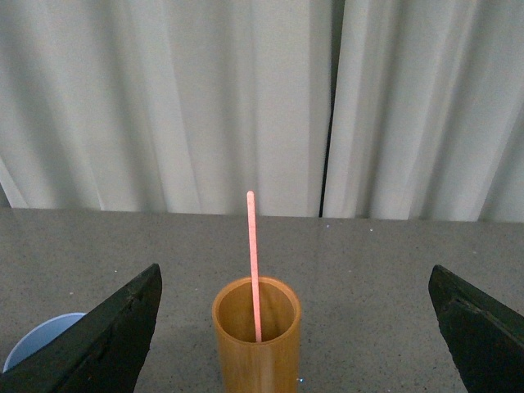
The fingertips will meet the blue cup after a gripper-frame move of 20.4 cm left, 18.0 cm down and 11.8 cm forward.
